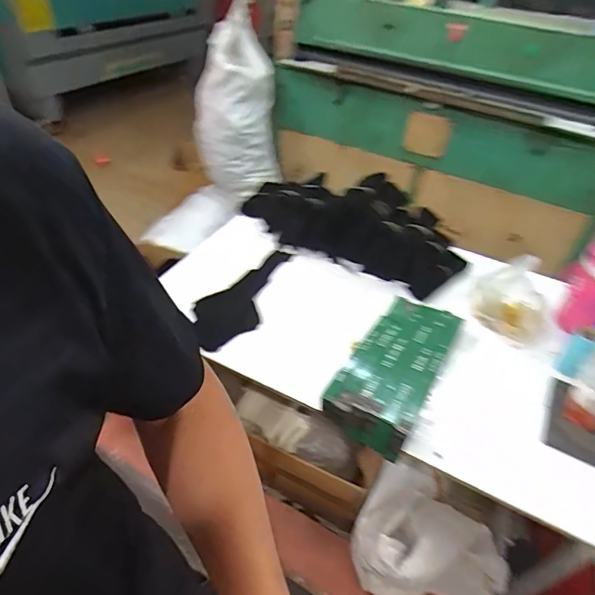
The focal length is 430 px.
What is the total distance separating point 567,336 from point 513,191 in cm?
112.9

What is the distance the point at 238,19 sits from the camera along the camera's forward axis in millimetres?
2014

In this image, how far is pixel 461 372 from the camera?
44.86 inches

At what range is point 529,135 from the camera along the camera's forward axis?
1713mm

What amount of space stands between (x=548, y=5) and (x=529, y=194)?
2.410 ft

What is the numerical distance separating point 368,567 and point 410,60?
6.370 feet

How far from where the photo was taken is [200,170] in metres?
2.69

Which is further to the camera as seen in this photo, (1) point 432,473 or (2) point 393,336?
(1) point 432,473

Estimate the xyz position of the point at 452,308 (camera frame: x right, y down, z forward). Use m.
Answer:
(0.444, 0.033, 1.244)

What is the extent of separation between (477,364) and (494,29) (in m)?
1.32

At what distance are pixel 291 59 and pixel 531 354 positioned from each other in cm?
167.7

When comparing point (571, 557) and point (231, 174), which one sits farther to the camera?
point (231, 174)

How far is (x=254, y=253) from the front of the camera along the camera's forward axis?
152.6 centimetres

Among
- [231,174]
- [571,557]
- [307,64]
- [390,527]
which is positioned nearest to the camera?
[571,557]

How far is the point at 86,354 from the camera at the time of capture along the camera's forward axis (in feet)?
0.73

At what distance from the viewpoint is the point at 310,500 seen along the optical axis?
4.858 feet

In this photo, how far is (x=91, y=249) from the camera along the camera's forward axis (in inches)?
9.26

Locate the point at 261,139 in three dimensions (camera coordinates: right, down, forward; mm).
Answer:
(-173, -750, 2054)

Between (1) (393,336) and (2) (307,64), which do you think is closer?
(1) (393,336)

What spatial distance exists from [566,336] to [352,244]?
0.65 m

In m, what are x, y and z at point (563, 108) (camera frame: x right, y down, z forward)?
(0.922, -0.655, 1.503)

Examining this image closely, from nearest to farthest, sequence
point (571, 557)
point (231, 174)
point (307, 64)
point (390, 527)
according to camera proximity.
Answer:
point (571, 557) < point (390, 527) < point (307, 64) < point (231, 174)

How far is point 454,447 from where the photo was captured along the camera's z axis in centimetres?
96.5
